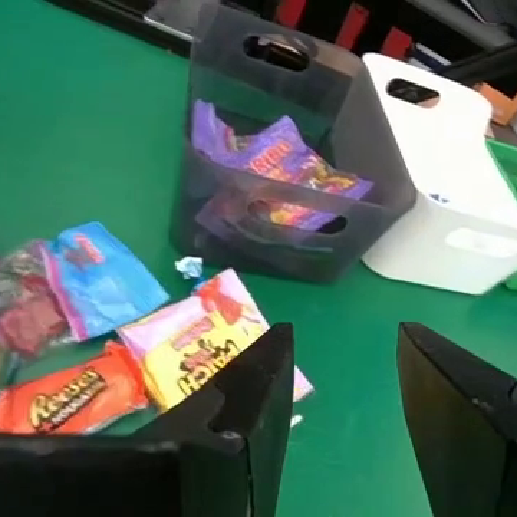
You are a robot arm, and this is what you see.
How broad is the blue wrapper @ column 108, row 292? Give it in metres.
Answer:
0.045 metres.
How far off is the orange-red packet @ column 71, row 402 from the blue wrapper @ column 108, row 292? Give it in metres.
Answer:
0.065 metres.
